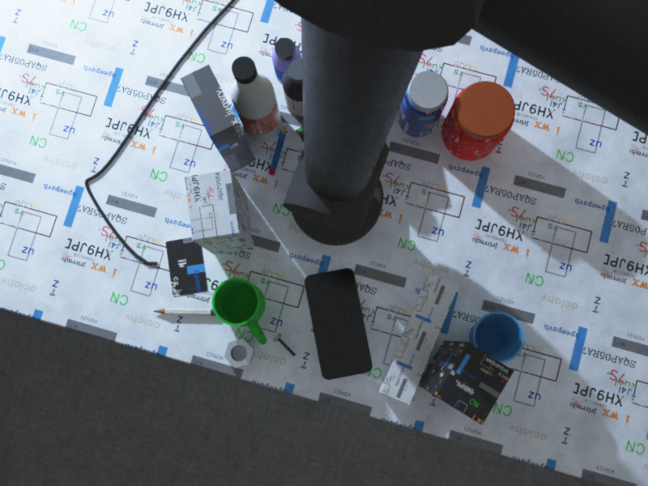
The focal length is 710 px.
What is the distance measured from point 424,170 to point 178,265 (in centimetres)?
40.4

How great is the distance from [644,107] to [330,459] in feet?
4.875

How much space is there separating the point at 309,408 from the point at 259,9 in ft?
3.237

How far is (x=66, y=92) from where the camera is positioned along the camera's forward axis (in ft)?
3.657

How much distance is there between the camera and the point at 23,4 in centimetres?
113.5

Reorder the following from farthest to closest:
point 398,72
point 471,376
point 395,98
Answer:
point 471,376
point 395,98
point 398,72

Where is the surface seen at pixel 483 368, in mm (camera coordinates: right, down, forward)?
(195, 153, 858)

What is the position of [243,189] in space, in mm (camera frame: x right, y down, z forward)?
(-124, -83, 1089)

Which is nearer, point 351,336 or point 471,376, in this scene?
point 471,376

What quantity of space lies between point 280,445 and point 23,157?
952 mm

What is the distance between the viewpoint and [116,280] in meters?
1.074

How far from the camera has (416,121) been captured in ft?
3.322

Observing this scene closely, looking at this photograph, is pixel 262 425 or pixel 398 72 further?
pixel 262 425

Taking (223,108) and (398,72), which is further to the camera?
(223,108)

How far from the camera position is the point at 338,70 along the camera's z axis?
17.19 inches

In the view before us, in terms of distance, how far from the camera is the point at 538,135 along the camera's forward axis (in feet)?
3.584

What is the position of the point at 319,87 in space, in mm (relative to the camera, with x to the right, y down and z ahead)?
(-3, -108, 490)

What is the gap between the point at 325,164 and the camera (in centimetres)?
69.8

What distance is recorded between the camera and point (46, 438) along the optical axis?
1730 millimetres

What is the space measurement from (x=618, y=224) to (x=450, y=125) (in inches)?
12.09

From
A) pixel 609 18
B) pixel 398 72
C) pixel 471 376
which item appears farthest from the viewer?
pixel 471 376

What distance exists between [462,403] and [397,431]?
90.5cm

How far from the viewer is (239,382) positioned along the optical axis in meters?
1.740
